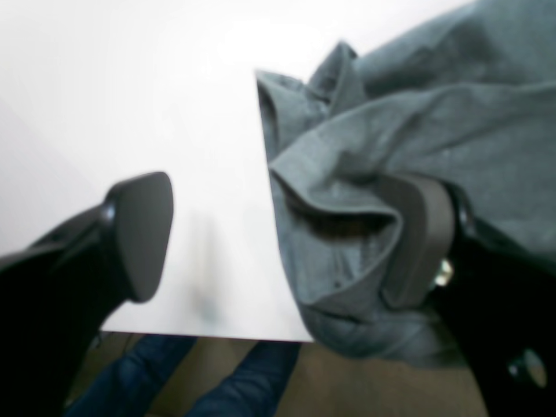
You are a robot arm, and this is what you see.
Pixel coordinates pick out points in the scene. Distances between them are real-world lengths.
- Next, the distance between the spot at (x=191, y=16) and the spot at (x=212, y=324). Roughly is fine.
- 15 cm
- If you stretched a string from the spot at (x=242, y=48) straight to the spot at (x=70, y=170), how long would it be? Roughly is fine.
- 12 cm
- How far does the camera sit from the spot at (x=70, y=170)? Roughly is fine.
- 17 cm
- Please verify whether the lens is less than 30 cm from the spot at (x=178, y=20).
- yes
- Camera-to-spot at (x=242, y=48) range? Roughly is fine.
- 13 cm
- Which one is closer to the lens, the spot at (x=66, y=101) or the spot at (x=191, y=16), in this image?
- the spot at (x=191, y=16)
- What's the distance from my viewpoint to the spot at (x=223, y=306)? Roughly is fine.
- 17 cm
